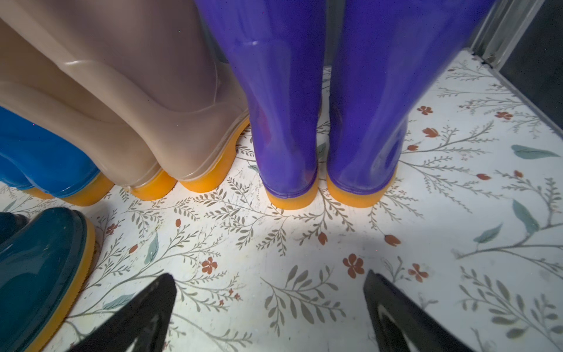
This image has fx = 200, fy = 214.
You're trying to reach the back-corner beige boot at column 132, row 49. Move left or right? Use a full sentence.
Compared with the jaws, the back-corner beige boot at column 132, row 49 is off to the left.

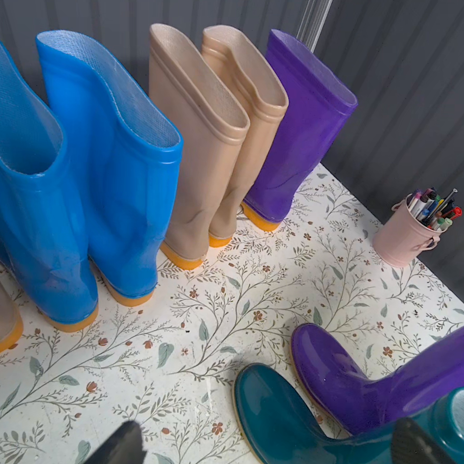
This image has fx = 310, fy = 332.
You're trying to reach the tall purple rubber boot at column 321, row 98. Move left or right? Use a full sentence.
Compared with the jaws, the tall purple rubber boot at column 321, row 98 is off to the right.

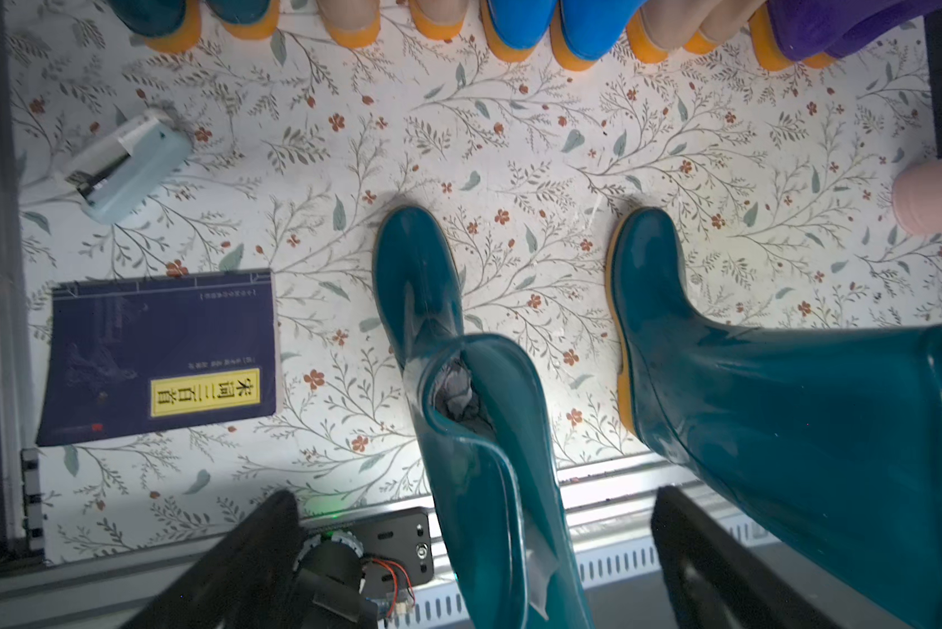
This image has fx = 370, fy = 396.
You're trying to reach the blue boot at column 842, row 430. Move left or right? Use a full sentence.
Compared with the jaws, the blue boot at column 842, row 430 is off to the right.

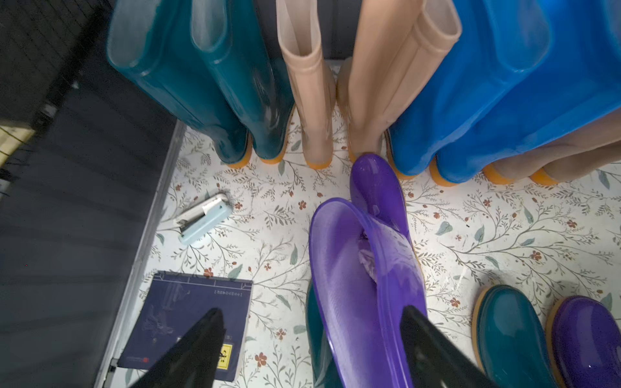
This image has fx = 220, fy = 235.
You're trying to reach the dark blue book. Move left or right? Use a full sentence.
Compared with the jaws, the dark blue book is off to the left.

